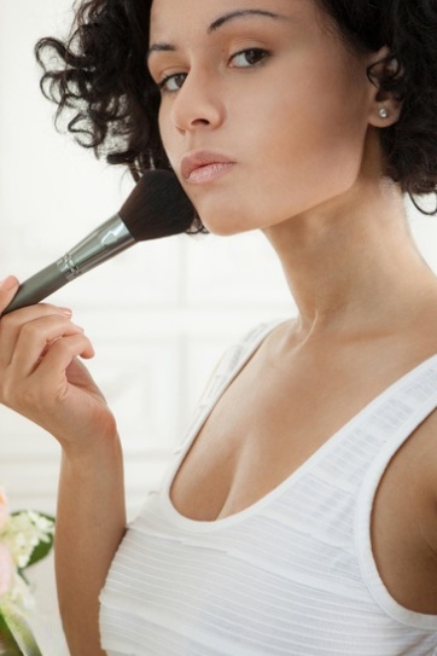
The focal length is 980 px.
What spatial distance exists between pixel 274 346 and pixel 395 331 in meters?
0.20

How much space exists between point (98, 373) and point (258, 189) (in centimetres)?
149

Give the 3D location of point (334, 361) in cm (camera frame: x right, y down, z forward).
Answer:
(9, 3, 79)

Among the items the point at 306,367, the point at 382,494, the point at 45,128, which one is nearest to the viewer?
the point at 382,494

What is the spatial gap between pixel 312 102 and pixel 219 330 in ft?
4.98

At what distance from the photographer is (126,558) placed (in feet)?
2.81

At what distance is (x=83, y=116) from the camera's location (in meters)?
0.99

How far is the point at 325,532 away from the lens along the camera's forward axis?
69 centimetres

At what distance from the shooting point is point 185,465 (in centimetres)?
89

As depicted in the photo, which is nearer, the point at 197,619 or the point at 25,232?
the point at 197,619

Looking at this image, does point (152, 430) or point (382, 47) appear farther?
point (152, 430)

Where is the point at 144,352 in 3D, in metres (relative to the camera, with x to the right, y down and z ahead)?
(-0.16, 0.05, 2.18)

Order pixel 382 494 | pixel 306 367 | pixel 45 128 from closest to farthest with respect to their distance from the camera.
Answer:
pixel 382 494, pixel 306 367, pixel 45 128

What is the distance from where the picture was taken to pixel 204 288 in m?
2.20

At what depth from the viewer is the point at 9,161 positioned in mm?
2063

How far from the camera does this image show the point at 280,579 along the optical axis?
2.29 ft

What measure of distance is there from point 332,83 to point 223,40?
86 millimetres

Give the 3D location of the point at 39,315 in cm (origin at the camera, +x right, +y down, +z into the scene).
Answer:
(-14, -1, 74)

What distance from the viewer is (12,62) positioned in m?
2.05

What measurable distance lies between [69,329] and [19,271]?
4.53 ft

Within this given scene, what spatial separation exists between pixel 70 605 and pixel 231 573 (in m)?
0.26

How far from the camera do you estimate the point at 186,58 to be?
755 mm
